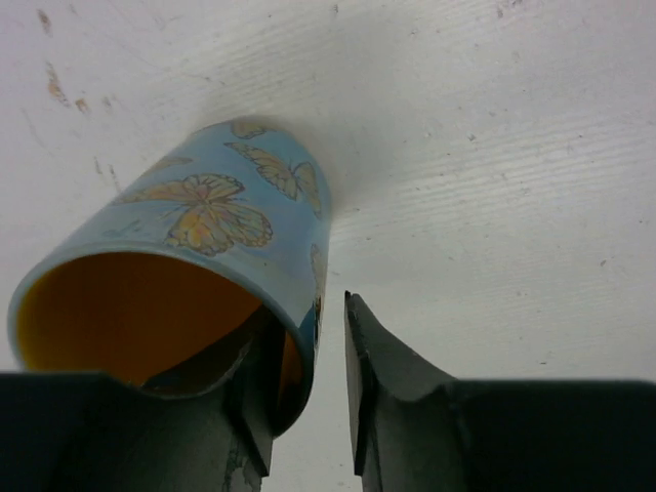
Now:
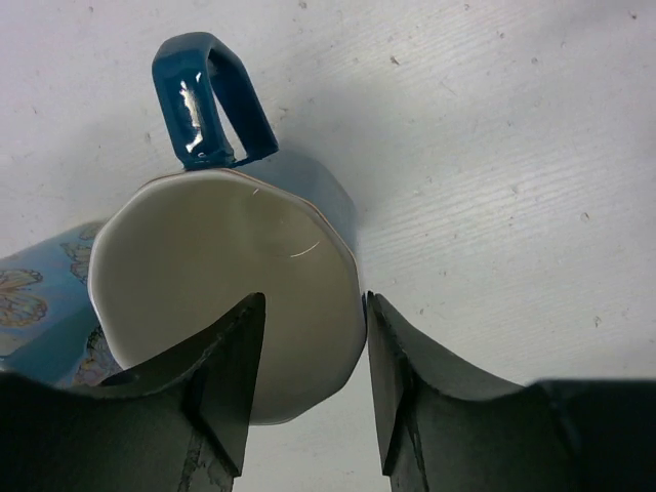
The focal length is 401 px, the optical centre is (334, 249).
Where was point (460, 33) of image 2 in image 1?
out of view
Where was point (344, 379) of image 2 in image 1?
moved
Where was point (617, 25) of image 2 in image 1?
out of view
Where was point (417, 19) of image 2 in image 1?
out of view
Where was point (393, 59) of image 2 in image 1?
out of view
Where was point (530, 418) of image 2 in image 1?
on the gripper
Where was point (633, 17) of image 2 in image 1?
out of view
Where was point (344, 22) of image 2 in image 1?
out of view
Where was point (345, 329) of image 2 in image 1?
moved
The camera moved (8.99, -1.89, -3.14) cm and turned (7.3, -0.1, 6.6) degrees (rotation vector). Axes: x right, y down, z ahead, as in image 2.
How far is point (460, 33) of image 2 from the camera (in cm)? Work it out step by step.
Match in image 1: out of view, so can't triangulate
Depth by eye ≈ 18.4 cm
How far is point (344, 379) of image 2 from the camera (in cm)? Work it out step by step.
Match in image 1: it moved, so can't triangulate
Depth by eye ≈ 12.2 cm
